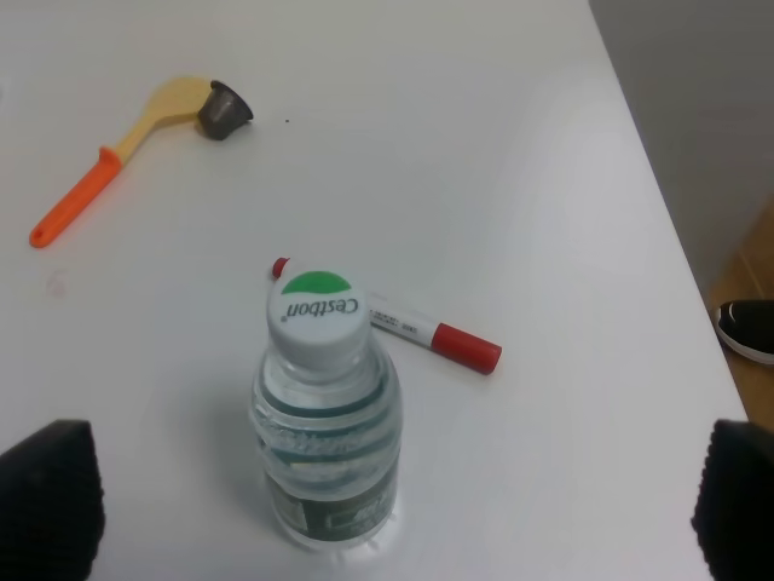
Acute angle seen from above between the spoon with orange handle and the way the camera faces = 22 deg
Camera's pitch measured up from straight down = 36 deg
